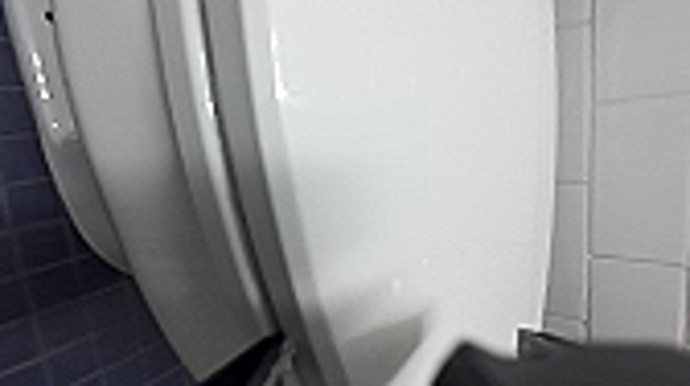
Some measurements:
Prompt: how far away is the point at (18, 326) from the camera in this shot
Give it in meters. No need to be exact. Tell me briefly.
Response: Approximately 0.43 m.

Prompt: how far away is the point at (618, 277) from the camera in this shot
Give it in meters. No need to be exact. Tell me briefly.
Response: Approximately 0.40 m.

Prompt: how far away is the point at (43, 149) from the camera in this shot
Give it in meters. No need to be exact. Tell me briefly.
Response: Approximately 0.44 m.

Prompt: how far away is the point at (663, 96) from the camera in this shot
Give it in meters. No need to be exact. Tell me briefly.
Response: Approximately 0.36 m.

